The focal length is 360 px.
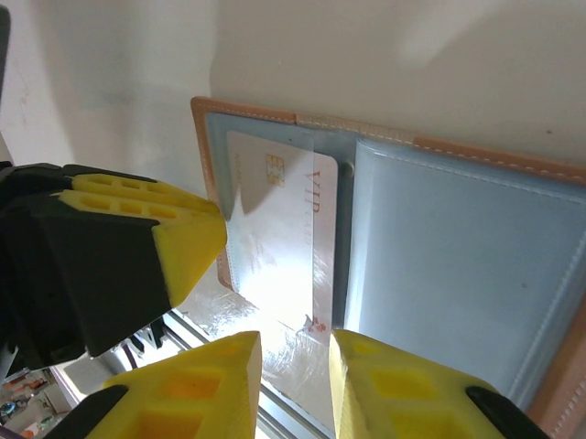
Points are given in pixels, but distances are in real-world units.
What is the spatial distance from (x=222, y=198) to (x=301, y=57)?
7.6 cm

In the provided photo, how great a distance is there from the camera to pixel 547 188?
78mm

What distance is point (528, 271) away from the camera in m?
0.086

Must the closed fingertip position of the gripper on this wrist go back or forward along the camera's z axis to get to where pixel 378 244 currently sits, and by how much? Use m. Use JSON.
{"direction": "forward", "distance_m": 0.019}

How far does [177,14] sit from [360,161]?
10.6 centimetres

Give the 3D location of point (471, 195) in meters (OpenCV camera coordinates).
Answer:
(0.044, -0.006, 0.088)

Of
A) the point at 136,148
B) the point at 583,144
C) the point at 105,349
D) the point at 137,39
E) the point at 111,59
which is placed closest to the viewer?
the point at 583,144

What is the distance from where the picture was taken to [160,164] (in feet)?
0.694

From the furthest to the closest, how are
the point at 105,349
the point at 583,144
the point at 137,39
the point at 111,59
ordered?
1. the point at 111,59
2. the point at 137,39
3. the point at 105,349
4. the point at 583,144

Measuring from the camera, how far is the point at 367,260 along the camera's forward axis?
4.70 inches

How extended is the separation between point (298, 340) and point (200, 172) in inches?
3.93

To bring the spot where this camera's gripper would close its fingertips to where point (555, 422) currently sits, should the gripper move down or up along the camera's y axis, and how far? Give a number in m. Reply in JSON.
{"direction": "down", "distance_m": 0.022}

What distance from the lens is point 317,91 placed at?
11.7 centimetres

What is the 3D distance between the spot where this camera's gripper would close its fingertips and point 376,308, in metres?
0.041

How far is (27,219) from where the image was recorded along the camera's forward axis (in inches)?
4.45

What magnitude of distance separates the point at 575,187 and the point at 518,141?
0.052 ft

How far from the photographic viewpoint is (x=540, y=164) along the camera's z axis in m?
0.082

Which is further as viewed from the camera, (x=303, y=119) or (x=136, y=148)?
(x=136, y=148)

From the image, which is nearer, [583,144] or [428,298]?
[583,144]

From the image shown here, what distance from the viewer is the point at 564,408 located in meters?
0.095

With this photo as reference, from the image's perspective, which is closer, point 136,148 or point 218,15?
point 218,15

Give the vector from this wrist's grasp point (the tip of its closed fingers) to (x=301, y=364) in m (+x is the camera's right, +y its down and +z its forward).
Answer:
(0.004, 0.044, 0.098)

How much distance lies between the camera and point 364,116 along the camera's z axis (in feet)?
0.358

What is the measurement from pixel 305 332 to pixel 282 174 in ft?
0.248

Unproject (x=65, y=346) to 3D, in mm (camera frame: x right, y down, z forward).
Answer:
(-86, 48, 136)

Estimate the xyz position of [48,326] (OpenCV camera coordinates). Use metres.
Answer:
(-0.088, 0.039, 0.129)

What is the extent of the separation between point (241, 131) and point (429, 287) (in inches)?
3.48
